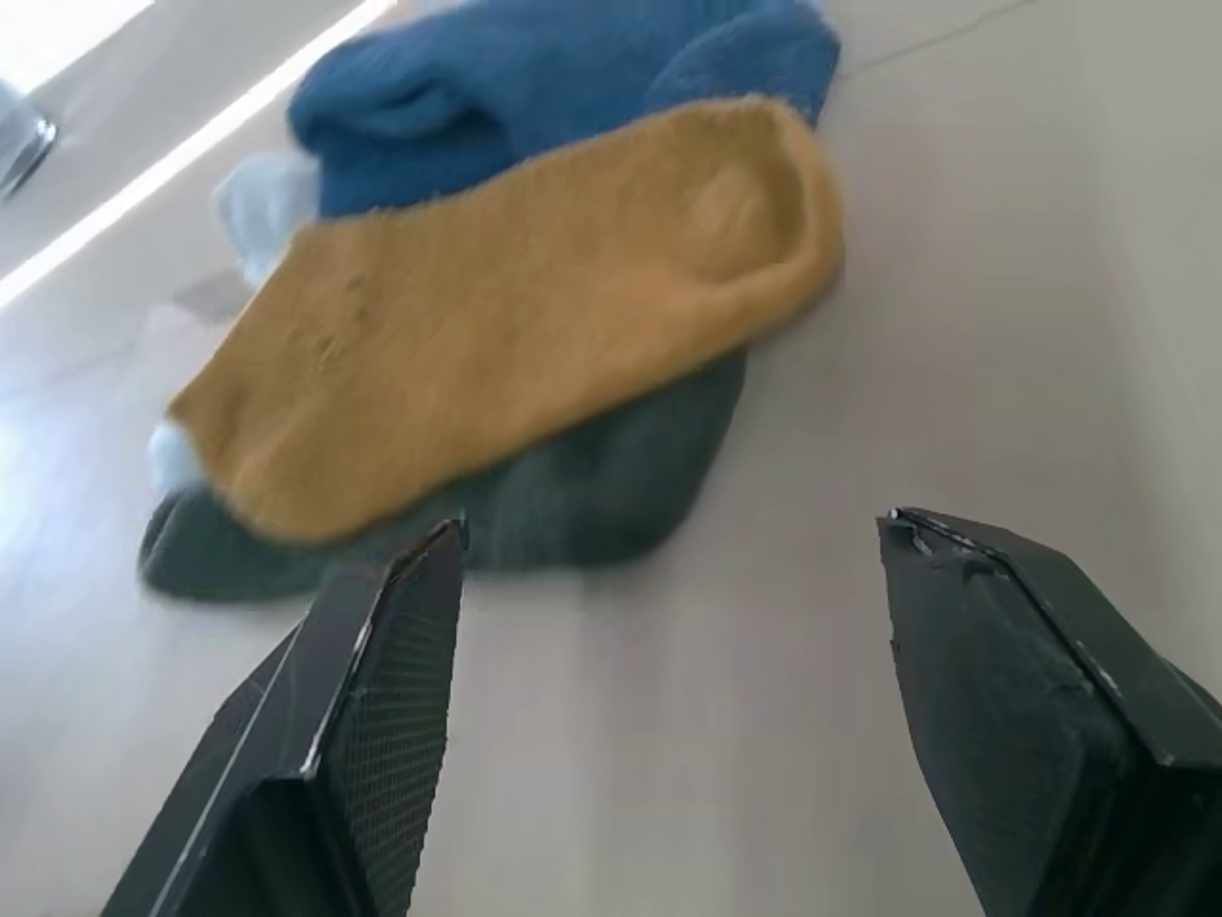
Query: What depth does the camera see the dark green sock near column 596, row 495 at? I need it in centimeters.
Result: 16.0
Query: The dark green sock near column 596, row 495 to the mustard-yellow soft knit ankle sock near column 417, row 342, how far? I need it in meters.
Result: 0.068
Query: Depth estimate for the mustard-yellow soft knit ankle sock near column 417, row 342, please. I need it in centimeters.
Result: 19.3
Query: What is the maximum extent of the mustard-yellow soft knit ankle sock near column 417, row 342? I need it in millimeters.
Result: 176
